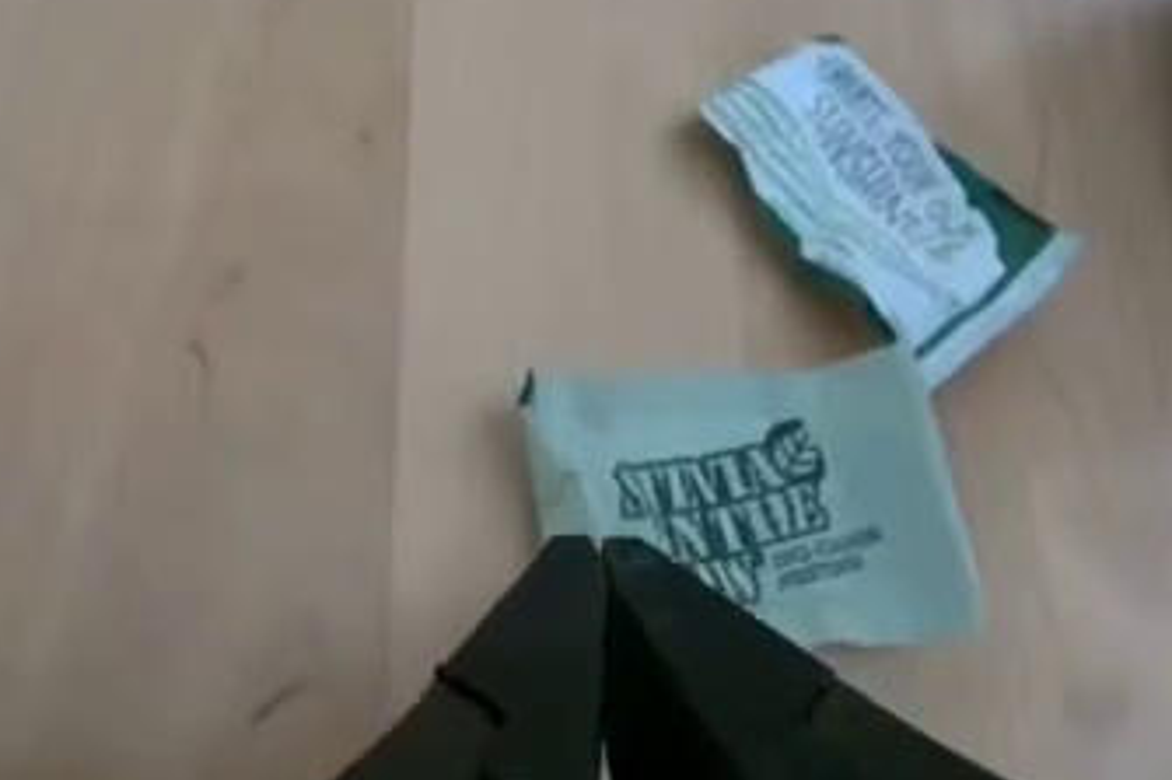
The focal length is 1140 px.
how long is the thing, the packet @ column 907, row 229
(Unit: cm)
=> About 4.9 centimetres.
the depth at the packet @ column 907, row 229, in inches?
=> It's roughly 6.1 inches from the lens.
